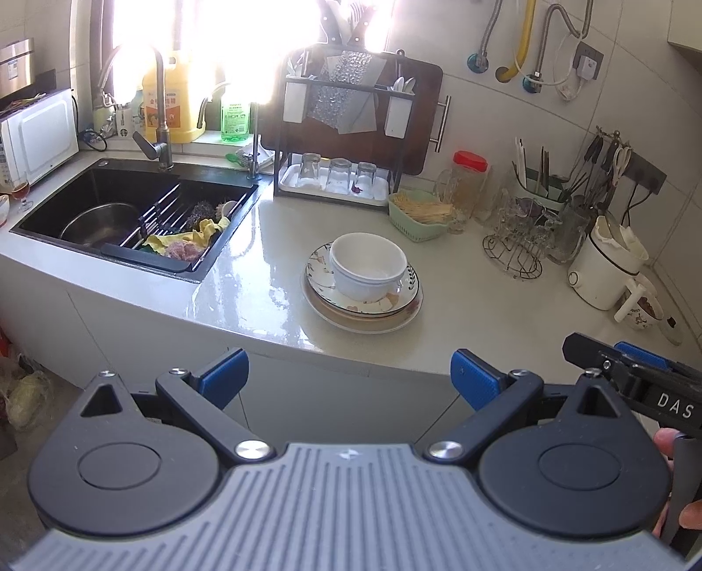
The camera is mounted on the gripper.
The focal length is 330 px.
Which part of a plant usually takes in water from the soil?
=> The roots
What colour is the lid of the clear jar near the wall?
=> The jar's lid is red.
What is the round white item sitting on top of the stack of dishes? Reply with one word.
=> Bowl
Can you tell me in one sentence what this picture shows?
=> A gripper is held in front of a kitchen counter that has a sink on the left, a stack of dishes in the middle and various utensils and containers along the wall.
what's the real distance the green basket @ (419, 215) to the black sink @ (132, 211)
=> 85 centimetres
